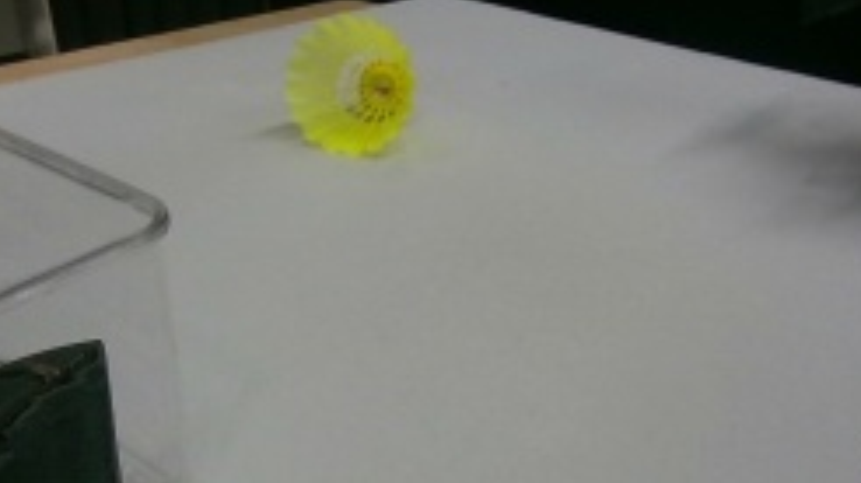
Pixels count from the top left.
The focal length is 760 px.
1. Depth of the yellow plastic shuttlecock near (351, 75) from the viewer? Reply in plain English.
The yellow plastic shuttlecock near (351, 75) appears at a camera distance of 36.5cm.
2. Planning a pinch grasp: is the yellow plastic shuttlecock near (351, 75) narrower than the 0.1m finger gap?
yes
